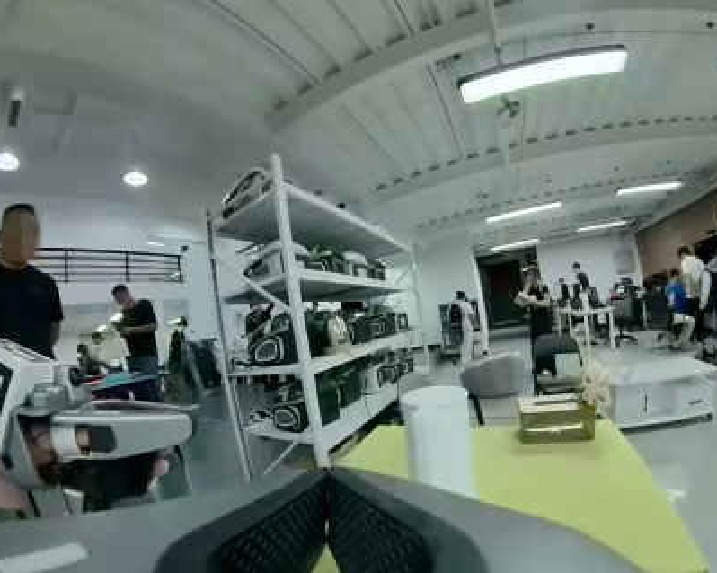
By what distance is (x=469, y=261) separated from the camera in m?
5.882

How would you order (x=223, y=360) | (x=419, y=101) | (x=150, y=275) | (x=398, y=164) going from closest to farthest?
(x=223, y=360) < (x=419, y=101) < (x=398, y=164) < (x=150, y=275)

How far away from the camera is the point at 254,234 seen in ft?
5.585

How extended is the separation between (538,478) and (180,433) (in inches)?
28.10

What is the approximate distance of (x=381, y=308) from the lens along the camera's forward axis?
7.295 ft

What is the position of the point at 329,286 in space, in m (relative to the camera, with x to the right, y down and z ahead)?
(-0.178, -0.002, 1.687)

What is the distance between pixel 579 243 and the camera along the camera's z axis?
5191 millimetres

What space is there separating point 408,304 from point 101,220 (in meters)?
7.475

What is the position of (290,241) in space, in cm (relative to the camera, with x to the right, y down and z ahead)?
(-29.7, -20.2, 118.2)

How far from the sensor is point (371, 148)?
2779 millimetres

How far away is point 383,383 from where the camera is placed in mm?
2005

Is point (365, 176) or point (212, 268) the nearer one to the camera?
point (212, 268)

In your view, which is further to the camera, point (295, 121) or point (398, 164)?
point (398, 164)

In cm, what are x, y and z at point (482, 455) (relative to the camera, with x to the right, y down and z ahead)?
(35.7, 45.3, 63.5)

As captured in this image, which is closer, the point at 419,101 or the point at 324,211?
the point at 324,211

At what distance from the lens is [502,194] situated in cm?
440.1

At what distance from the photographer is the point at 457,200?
175.82 inches

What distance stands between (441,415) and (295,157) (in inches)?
102.22

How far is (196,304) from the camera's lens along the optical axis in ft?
22.512

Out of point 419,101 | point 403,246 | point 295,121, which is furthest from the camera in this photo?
point 403,246

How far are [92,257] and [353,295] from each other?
6407 millimetres

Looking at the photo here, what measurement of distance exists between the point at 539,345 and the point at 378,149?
8.190ft

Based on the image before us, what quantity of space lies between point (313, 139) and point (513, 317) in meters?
5.576
